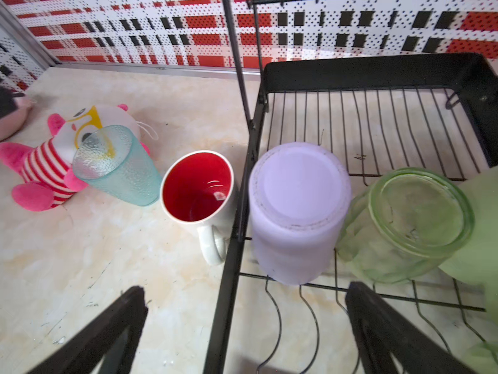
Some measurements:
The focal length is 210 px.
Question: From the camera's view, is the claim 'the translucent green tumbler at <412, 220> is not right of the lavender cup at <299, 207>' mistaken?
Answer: Yes

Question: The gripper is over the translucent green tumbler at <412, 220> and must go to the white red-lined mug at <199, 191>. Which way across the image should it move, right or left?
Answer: Left

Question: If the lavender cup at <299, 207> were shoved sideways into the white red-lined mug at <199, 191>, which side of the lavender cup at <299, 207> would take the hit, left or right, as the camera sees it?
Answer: Left

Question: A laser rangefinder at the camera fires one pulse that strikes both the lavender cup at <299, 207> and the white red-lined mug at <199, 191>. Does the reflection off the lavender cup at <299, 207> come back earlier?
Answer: Yes

